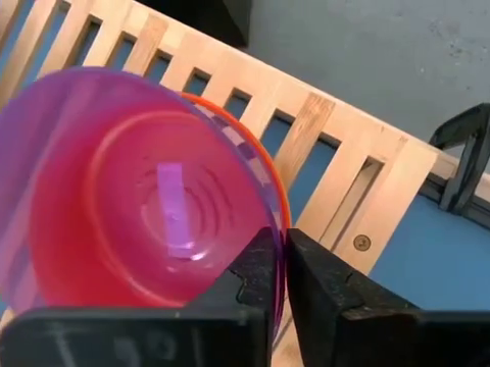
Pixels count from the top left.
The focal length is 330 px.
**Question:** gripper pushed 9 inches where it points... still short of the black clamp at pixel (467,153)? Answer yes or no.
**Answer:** No

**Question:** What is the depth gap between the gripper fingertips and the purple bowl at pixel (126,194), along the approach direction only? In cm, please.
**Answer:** 3 centimeters

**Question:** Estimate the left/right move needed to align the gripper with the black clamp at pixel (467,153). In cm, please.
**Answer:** Right by 18 centimeters

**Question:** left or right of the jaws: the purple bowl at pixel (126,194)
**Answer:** Left

